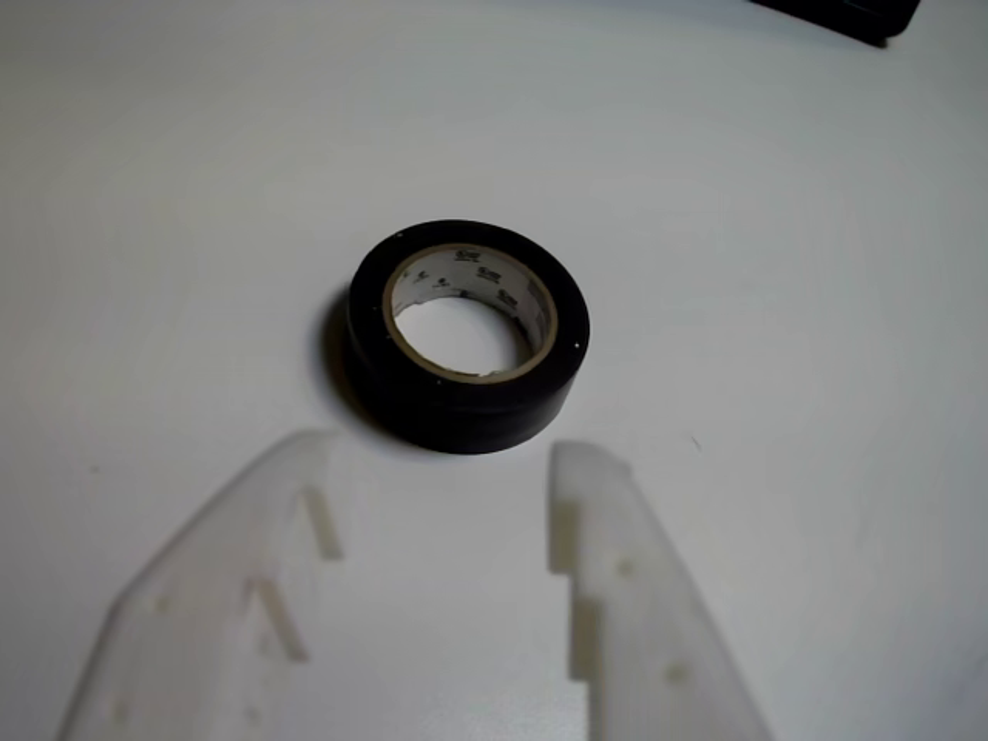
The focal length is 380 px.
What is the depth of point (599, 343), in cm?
29.2
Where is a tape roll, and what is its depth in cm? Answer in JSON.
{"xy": [462, 392], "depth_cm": 21.4}
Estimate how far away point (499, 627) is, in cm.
21.6
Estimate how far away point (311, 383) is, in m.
0.260
